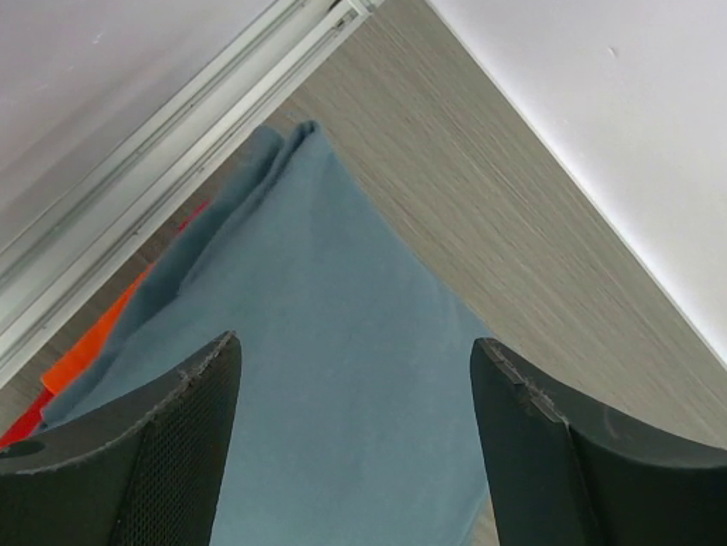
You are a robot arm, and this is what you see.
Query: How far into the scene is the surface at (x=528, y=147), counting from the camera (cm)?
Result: 54.4
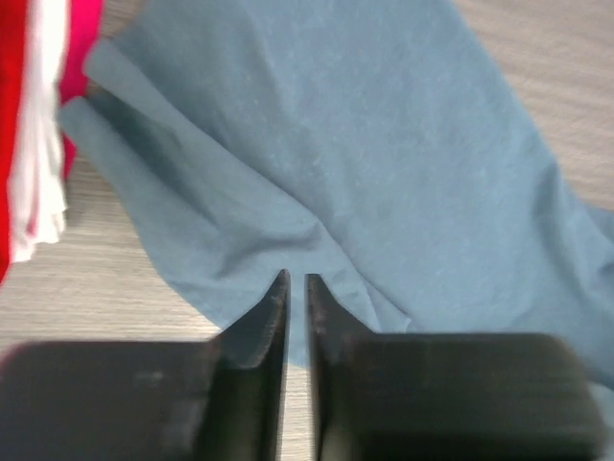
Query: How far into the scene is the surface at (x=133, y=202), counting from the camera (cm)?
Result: 23.4
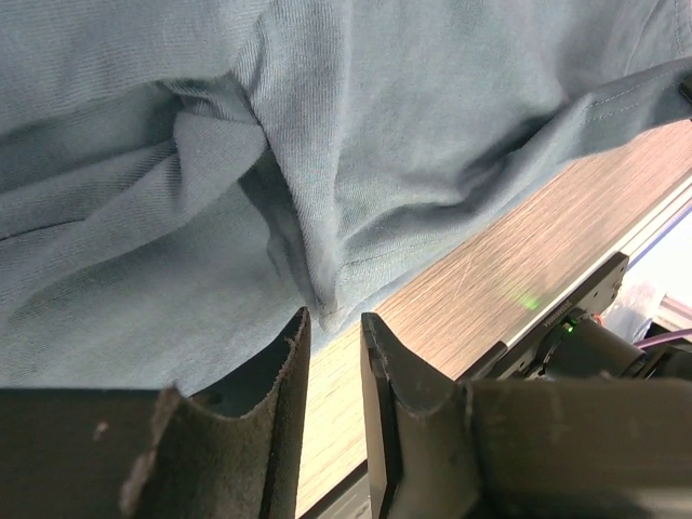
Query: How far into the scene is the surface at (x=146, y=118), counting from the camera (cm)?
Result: 10.3
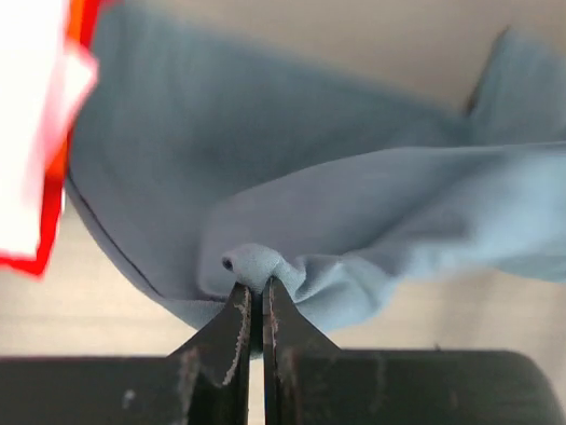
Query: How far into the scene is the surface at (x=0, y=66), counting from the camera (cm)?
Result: 17.0
